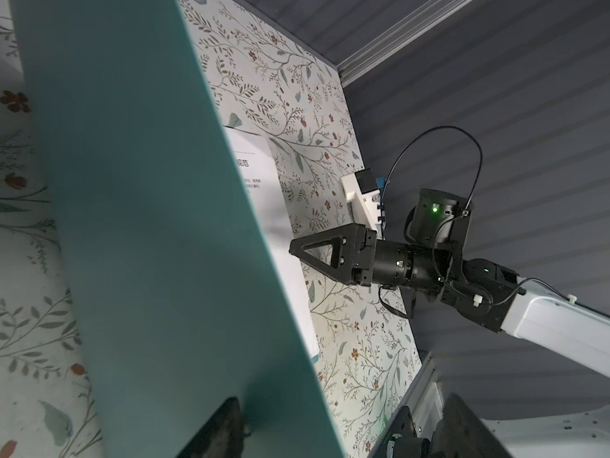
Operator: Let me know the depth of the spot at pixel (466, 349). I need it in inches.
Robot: roughly 26.7 inches
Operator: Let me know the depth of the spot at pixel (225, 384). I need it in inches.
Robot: roughly 4.1 inches
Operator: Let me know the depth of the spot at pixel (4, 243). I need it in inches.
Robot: roughly 9.1 inches
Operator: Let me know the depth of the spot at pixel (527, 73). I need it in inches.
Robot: roughly 22.7 inches
